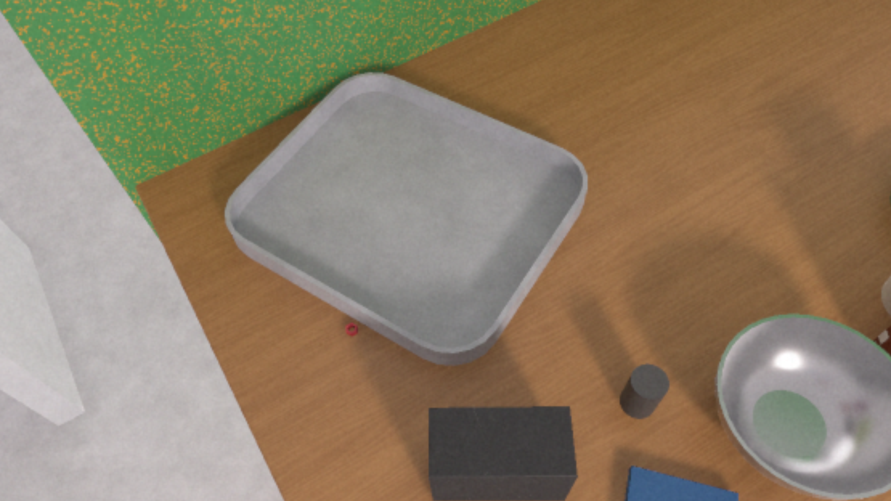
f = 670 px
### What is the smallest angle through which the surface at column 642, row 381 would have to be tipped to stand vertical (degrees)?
around 89°

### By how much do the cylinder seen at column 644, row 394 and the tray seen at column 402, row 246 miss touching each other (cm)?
around 10.8 cm

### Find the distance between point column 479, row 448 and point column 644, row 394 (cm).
around 13.5 cm

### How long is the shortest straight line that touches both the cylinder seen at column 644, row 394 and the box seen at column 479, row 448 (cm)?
around 5.7 cm

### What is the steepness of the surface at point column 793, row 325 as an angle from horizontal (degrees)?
around 75°

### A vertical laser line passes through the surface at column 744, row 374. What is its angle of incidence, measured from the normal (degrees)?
around 45°

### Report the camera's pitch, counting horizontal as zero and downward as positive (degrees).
around 57°

